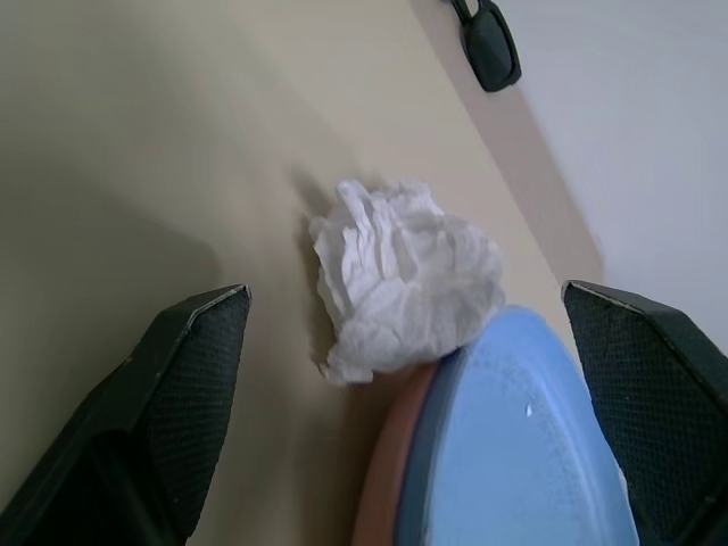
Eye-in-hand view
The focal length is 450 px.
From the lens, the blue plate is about 206 mm away.
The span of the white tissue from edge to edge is 56 mm.
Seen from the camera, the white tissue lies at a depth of 127 mm.
